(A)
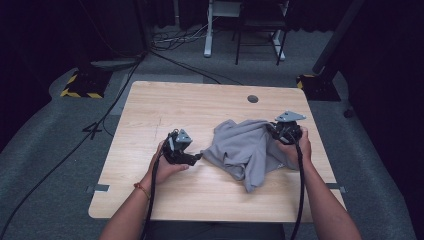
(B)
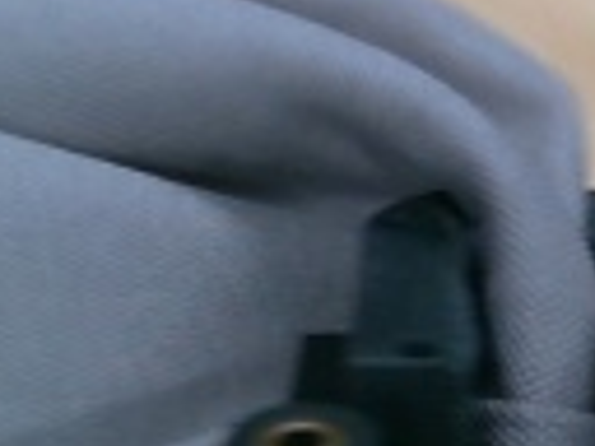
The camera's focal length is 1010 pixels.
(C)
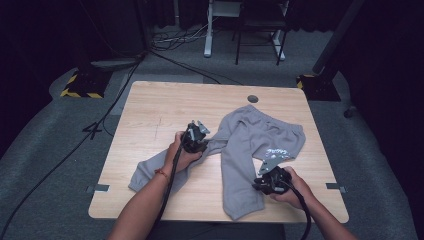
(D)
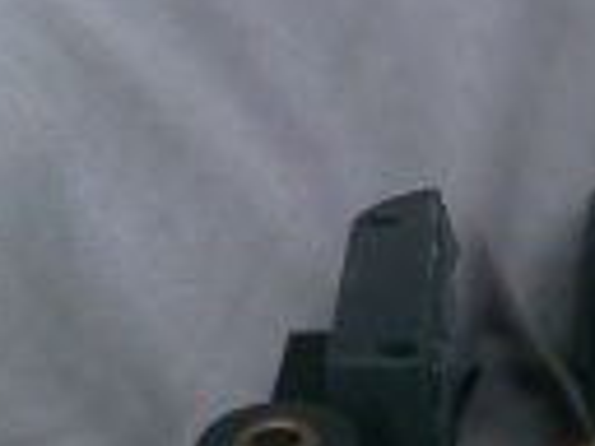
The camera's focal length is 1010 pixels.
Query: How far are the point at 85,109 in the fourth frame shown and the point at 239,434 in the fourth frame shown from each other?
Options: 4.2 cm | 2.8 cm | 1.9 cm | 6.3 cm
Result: 6.3 cm
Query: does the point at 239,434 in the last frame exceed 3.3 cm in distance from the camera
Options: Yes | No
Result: Yes
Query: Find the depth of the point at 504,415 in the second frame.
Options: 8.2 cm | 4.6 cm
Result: 8.2 cm
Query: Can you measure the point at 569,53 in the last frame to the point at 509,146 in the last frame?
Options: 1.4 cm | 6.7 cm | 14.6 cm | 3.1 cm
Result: 1.4 cm
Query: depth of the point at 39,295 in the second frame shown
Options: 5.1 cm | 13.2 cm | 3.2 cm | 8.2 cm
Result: 13.2 cm
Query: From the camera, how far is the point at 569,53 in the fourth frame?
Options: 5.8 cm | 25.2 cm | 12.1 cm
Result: 12.1 cm
